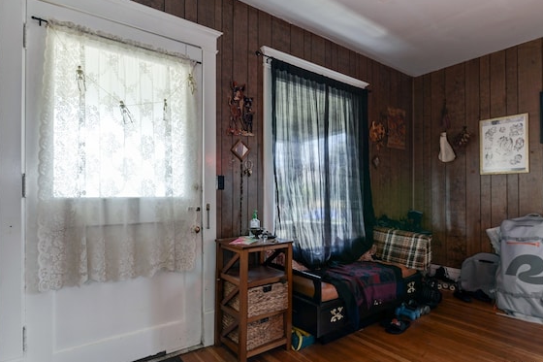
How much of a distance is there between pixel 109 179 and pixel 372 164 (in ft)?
9.34

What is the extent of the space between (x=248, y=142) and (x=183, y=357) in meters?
1.65

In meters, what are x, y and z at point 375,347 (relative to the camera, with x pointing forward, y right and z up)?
(2.29, 0.76, -1.22)

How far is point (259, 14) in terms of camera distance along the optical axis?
2.67 metres

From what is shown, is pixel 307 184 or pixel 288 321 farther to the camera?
pixel 307 184

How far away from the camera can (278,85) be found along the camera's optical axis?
2.76 metres

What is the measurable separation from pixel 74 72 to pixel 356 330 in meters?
2.73

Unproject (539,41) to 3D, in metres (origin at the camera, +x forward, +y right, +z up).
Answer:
(3.22, 2.75, 1.43)

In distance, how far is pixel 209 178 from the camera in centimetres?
232

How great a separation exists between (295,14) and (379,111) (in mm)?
1666

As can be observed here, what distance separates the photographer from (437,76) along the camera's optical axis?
13.2ft

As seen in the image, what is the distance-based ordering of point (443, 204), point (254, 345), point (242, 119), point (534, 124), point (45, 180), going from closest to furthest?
point (45, 180), point (254, 345), point (242, 119), point (534, 124), point (443, 204)

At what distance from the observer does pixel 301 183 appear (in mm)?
2844

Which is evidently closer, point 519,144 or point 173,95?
point 173,95

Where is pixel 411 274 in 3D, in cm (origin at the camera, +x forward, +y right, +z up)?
(303, 135, -90)

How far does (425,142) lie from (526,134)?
3.46ft

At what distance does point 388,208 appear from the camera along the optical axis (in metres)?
3.88

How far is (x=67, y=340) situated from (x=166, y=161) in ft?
3.91

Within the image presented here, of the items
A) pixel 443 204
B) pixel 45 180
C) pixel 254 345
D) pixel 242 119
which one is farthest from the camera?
pixel 443 204

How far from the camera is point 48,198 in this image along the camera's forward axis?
1.70m

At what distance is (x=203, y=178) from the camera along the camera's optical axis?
229cm

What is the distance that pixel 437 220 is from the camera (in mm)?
4010

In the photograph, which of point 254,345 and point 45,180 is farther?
point 254,345
